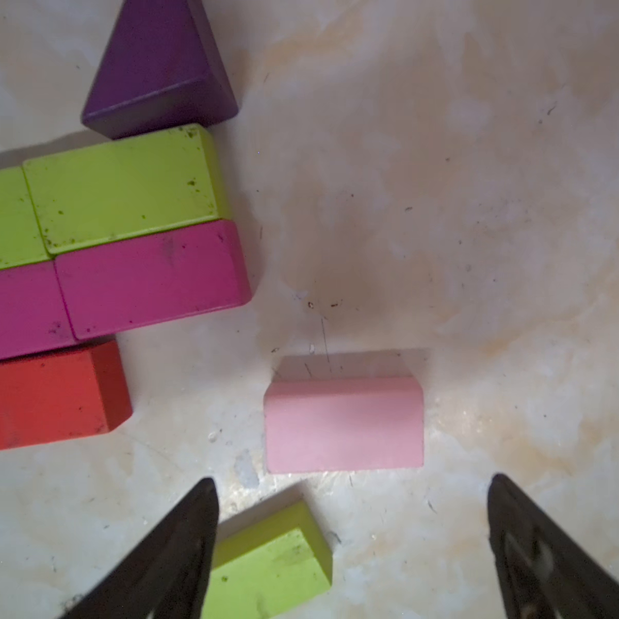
To stop the red-orange brick at (52, 396) from being pushed sideways into the pink brick at (351, 424), which side of the red-orange brick at (52, 396) should a stopper go on, right or left, as the camera sees it? -> right
If the robot visits the pink brick at (351, 424) first and then the lime brick at (137, 185), which way does it travel between them, left or right? -> left
To slip past the skewed magenta brick at (176, 274) without contact, should the gripper travel along the left or right part of the frame? -> right
Scanning sideways across the image, starting from which edge, right or left, would the lime brick at (137, 185) turn up later? -> right
A scan reads the image's pixels row by row starting from the top. Which does it reach first, the skewed magenta brick at (176, 274) or the red-orange brick at (52, 396)? -> the skewed magenta brick
